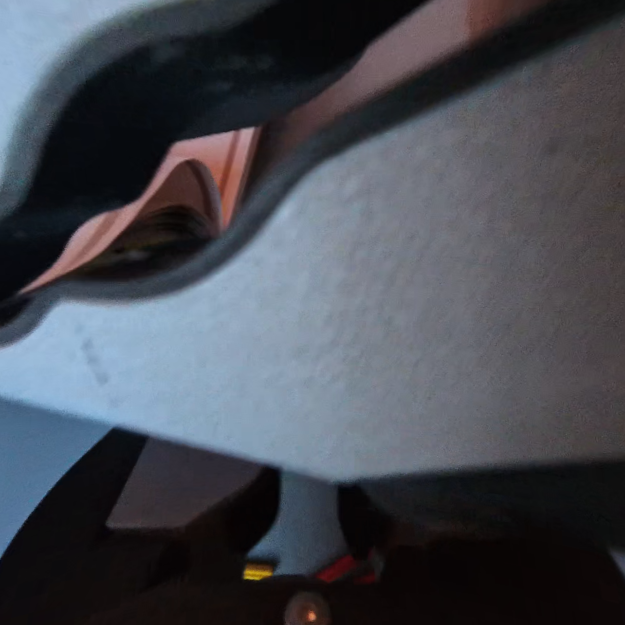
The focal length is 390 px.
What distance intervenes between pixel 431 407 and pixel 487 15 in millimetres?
64

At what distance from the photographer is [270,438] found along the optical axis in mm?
33

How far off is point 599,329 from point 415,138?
15 mm

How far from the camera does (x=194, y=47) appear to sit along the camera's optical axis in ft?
0.094

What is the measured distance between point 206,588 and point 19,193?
51 mm

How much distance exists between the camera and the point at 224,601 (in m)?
0.048

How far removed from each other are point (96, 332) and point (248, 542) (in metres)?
0.056

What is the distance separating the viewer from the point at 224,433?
3.4 cm

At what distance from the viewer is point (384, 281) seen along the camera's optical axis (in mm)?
25

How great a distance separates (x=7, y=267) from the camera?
1.72 inches

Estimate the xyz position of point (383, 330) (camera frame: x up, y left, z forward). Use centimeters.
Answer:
(-0.1, -0.5, 2.6)

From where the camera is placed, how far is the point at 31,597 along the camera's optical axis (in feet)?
0.170

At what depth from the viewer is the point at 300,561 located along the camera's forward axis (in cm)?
14.4

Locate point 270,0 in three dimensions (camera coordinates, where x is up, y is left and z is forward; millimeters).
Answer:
(19, 3, 26)

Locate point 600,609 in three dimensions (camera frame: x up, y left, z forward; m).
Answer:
(-0.041, -0.040, 0.051)

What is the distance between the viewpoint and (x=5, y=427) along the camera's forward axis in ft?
0.475
